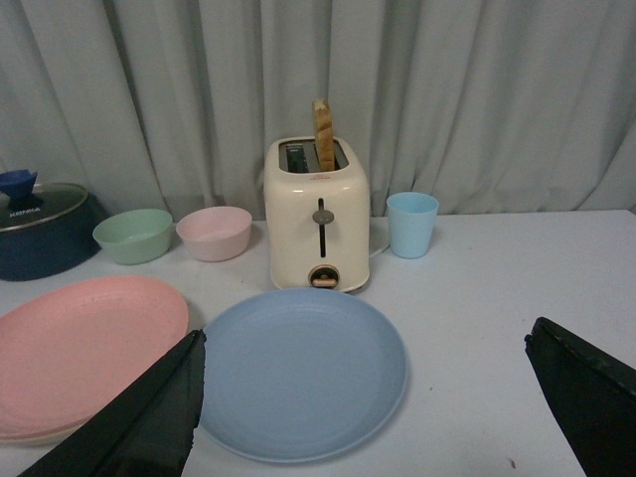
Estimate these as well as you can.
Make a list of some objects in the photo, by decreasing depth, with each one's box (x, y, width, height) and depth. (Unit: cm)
1. green bowl: [92, 209, 81, 56], 68.4 cm
2. pink bowl: [176, 207, 76, 54], 68.4 cm
3. gray curtain: [0, 0, 636, 220], 60.0 cm
4. dark blue pot: [0, 184, 107, 97], 57.4 cm
5. light blue cup: [387, 192, 52, 66], 57.1 cm
6. bread stick: [313, 99, 22, 73], 50.7 cm
7. pink plate: [0, 276, 189, 167], 45.5 cm
8. cream toaster: [263, 136, 107, 155], 45.4 cm
9. blue plate: [201, 288, 206, 175], 41.8 cm

